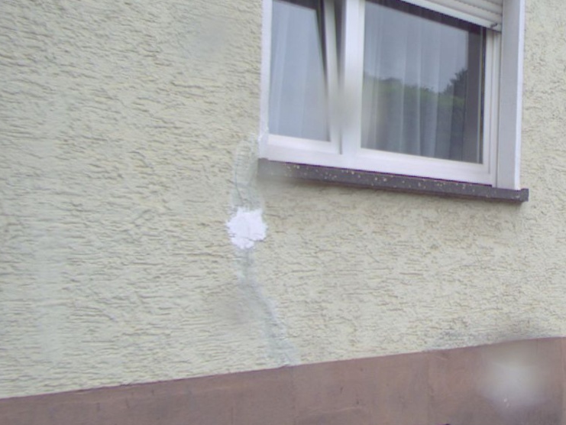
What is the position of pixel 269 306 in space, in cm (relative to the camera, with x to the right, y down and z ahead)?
(-5, 42, 355)

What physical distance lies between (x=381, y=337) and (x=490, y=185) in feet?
3.75

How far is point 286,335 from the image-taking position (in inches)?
141

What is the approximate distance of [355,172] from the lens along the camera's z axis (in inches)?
149

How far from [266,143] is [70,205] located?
3.08ft

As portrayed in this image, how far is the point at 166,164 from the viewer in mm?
3350

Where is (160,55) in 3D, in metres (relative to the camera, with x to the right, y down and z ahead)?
(-0.49, -0.62, 3.33)

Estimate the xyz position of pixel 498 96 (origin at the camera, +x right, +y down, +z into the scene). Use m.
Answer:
(1.37, -0.72, 4.72)

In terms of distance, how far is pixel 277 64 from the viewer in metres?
4.18

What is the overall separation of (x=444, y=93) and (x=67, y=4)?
2.53 m

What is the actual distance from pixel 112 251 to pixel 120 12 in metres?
0.92

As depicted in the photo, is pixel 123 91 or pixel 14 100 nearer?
pixel 14 100

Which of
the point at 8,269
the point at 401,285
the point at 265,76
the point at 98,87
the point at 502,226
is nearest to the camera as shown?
the point at 8,269

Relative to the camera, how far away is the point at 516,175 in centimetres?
459

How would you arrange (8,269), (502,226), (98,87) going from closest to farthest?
(8,269) < (98,87) < (502,226)

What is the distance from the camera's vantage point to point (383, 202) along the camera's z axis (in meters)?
3.93

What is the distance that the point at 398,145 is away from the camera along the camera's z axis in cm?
465

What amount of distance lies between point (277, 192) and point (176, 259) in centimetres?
57

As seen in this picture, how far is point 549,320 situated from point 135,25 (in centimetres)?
303

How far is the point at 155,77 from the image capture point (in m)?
3.31

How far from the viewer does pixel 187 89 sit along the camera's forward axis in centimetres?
339

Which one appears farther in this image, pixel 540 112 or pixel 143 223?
pixel 540 112

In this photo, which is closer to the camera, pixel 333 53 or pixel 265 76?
pixel 265 76
